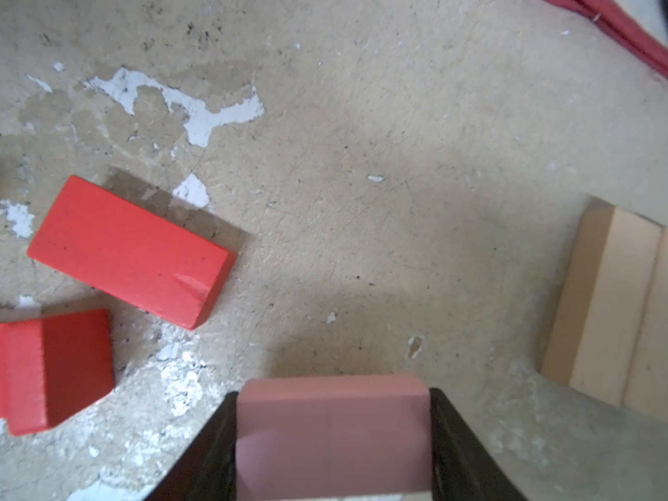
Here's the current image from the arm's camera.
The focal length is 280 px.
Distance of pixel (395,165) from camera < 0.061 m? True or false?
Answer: false
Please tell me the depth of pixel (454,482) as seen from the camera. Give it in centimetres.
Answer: Close to 7.1 cm.
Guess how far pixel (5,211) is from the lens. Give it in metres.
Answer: The camera is 0.106 m from pixel (5,211).
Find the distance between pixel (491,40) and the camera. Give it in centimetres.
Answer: 13.7 cm.
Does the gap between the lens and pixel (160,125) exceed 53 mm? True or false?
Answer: true
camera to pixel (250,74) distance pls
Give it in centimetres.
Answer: It's 12.1 cm away.
